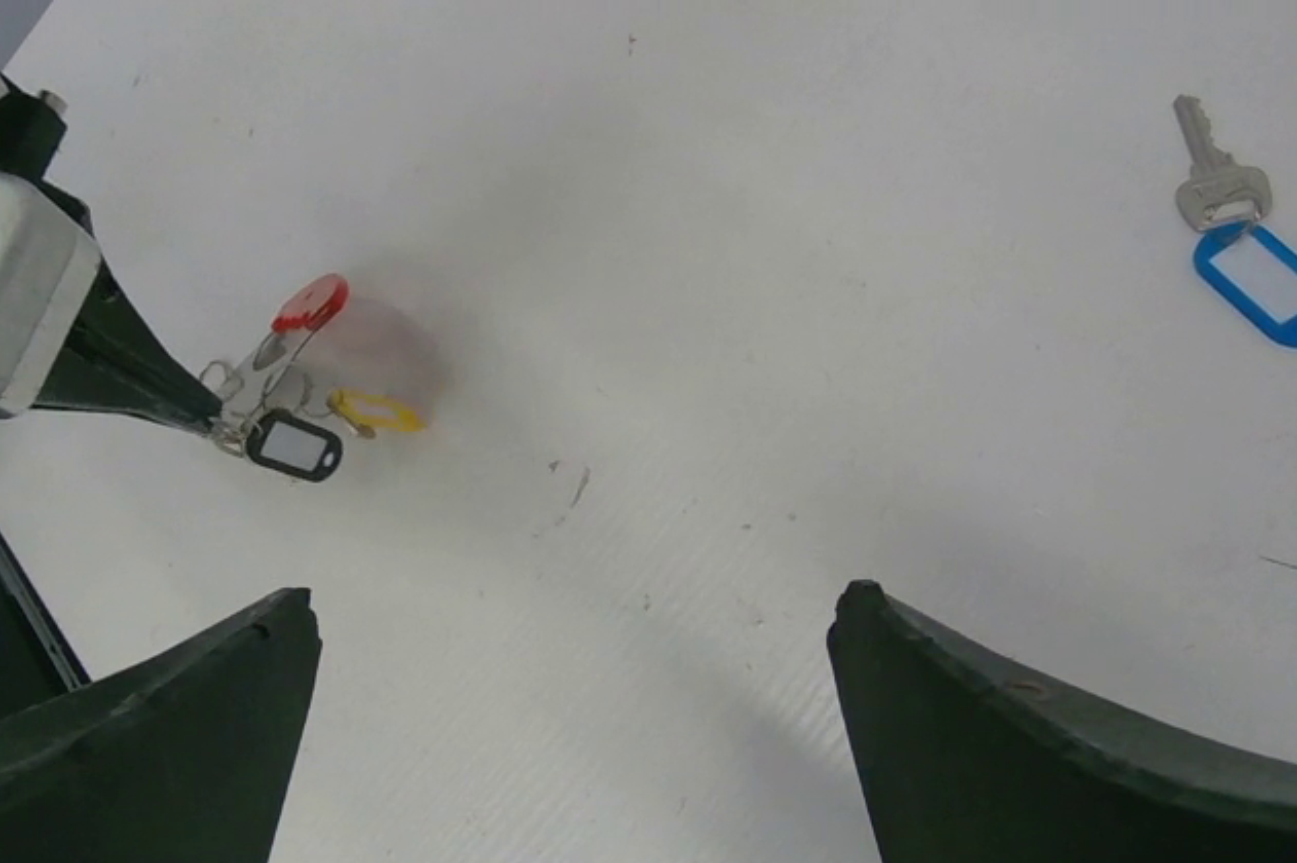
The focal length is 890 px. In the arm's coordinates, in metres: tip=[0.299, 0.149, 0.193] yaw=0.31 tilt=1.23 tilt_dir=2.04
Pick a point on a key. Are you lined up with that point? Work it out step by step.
Key: pixel (1224, 183)
Going straight down, the gripper lands at: (794, 698)
Gap right in the image ≈ 0.154 m
Gap up in the image ≈ 0.160 m
Image right, in the arm's axes = (cos(yaw), sin(yaw)) = (cos(0.31), sin(0.31)) = (0.952, 0.305)
Image up, in the arm's axes = (-sin(yaw), cos(yaw)) = (-0.305, 0.952)
Move = gap right · image right + gap up · image up = 0.154 · (0.952, 0.305) + 0.160 · (-0.305, 0.952) = (0.098, 0.199) m
Goal = tip + move = (0.299, 0.149) + (0.098, 0.199) = (0.397, 0.348) m
Distance to move = √(0.098² + 0.199²) = 0.222 m
Lined up (within 0.02 m)? 0.222 ≥ 0.02, so no
